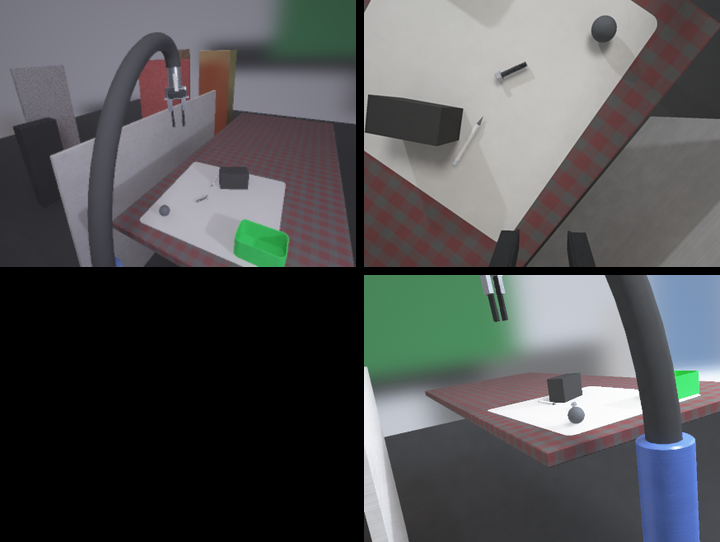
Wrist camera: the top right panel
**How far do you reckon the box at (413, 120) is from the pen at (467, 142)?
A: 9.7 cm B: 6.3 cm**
A

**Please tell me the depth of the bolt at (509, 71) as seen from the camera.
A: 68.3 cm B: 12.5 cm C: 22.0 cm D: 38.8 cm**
D

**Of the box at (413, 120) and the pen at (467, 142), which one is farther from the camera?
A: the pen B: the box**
A

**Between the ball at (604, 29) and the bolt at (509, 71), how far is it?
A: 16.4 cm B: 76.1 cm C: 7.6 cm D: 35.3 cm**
A

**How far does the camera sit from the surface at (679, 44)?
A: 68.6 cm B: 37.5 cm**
B

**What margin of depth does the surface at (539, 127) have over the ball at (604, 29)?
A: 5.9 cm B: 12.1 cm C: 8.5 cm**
A

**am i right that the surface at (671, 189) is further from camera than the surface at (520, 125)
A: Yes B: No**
A

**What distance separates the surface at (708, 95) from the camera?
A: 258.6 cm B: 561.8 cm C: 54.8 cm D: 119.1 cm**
D

